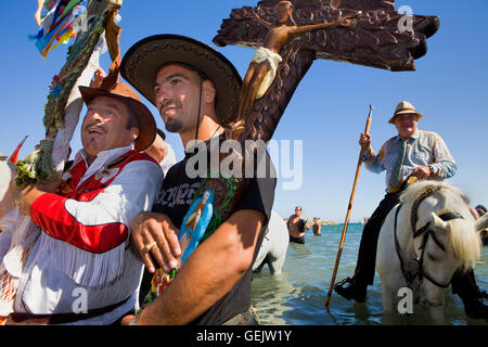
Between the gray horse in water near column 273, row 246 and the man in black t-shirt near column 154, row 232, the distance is 3.05 m.
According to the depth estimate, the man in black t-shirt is 0.94 m from the camera.
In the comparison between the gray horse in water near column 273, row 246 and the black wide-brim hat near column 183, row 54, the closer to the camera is the black wide-brim hat.
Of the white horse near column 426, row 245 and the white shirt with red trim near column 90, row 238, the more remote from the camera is the white horse.
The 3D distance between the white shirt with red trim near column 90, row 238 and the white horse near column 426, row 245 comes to 1.82 m.
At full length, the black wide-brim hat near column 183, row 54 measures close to 0.45 m.
